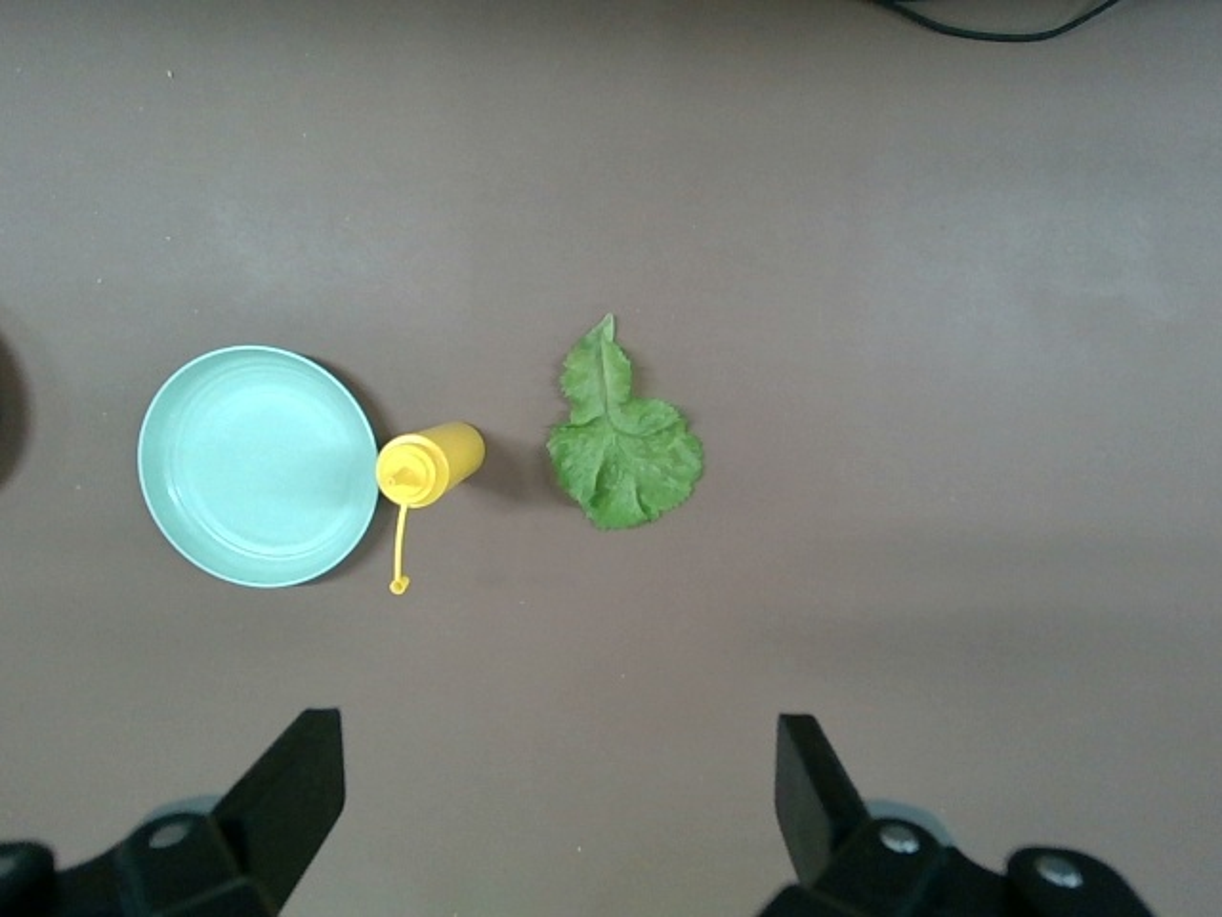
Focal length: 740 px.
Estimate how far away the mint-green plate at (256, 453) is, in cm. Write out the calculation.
Real span ≈ 19.7 cm
Opposite edges: (257, 346), (257, 585)
Span in pixels = 585 - 346 = 239 px
Distance from the camera = focal length × real span / span in pixels = 740 × 19.7 / 239 = 61.0 cm
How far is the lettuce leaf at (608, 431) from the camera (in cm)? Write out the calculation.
Real span ≈ 14.3 cm
Opposite edges: (563, 367), (664, 511)
Span in pixels = √((664 - 563)² + (511 - 367)²) = 176 px
Distance from the camera = focal length × real span / span in pixels = 740 × 14.3 / 176 = 60.1 cm
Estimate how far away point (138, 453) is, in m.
0.623
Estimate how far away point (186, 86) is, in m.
0.578
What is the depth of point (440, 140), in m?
0.578
